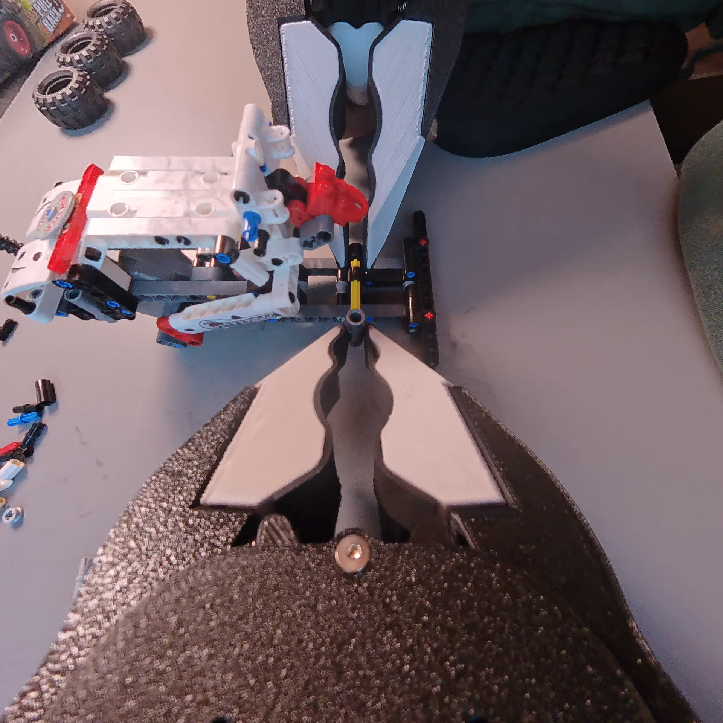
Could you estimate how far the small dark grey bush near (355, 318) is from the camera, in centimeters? Approximately 13.3 cm
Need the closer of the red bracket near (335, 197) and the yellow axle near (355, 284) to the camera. The red bracket
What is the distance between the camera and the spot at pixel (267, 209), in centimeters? Approximately 10.7 cm
